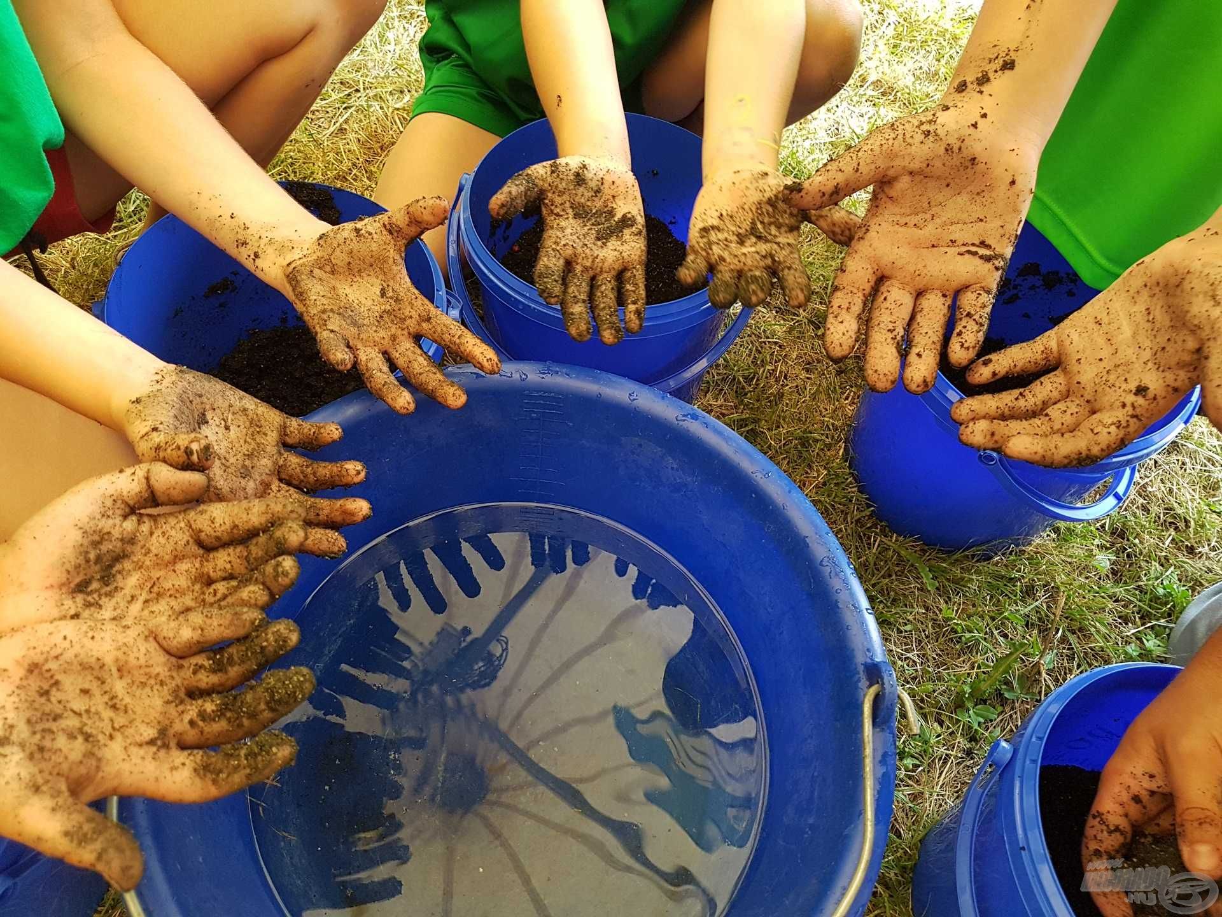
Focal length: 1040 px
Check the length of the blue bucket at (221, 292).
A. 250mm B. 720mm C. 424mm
A
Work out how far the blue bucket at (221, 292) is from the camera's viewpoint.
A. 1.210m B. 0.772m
B
